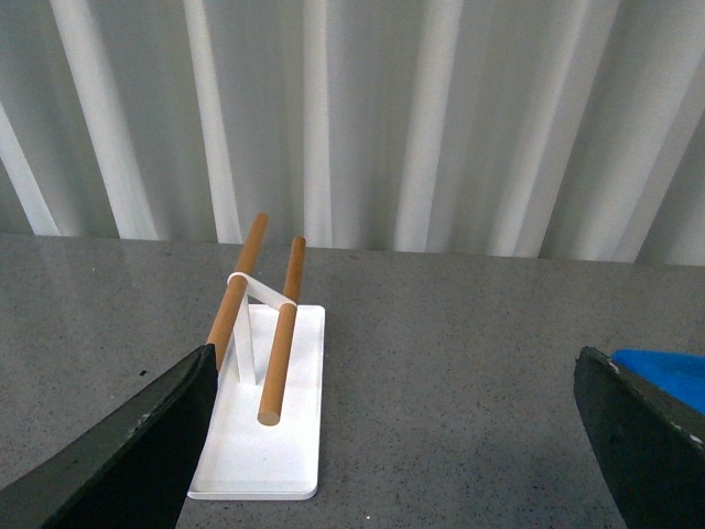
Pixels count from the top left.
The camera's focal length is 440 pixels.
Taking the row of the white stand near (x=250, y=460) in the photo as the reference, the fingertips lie above it.
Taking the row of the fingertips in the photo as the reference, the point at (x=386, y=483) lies below it.
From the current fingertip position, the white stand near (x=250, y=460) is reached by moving 9.6 cm left, 26.1 cm down and 16.9 cm forward.
